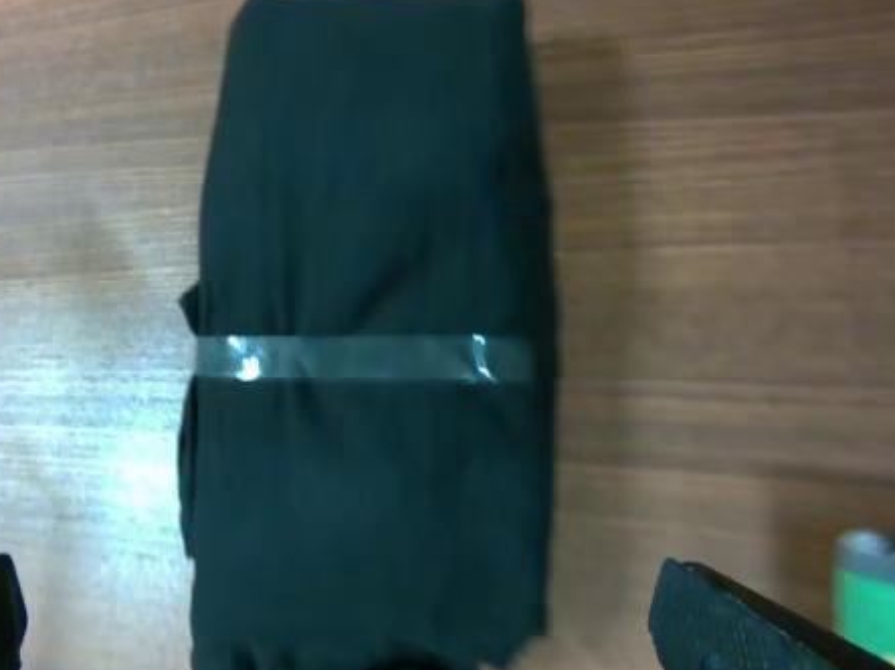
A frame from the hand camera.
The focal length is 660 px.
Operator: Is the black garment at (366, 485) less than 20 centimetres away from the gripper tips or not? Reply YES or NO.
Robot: YES
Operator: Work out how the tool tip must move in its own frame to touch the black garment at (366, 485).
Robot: 0.3 centimetres to the right, 3.8 centimetres down, 7.8 centimetres forward
